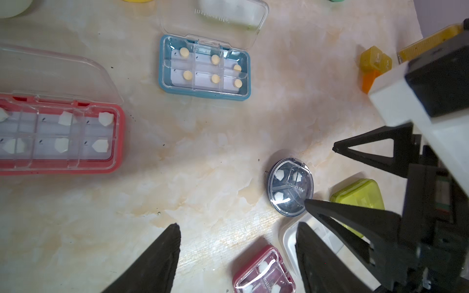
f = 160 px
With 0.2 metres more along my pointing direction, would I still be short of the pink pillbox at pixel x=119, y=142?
Nope
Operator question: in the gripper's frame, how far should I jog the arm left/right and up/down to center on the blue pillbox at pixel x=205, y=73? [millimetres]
Left by 40 millimetres, then up by 66 millimetres
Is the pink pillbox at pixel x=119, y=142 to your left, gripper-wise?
Yep
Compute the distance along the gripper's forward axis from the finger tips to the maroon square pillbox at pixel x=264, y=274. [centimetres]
5.1 centimetres
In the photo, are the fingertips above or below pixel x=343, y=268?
Above
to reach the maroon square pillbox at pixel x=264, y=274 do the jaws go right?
Yep
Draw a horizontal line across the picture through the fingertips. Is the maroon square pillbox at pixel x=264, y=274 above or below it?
Below
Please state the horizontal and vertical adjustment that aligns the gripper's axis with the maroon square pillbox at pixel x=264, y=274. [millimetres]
Right by 37 millimetres, then down by 142 millimetres
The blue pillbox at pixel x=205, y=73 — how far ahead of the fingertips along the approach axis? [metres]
0.171 metres
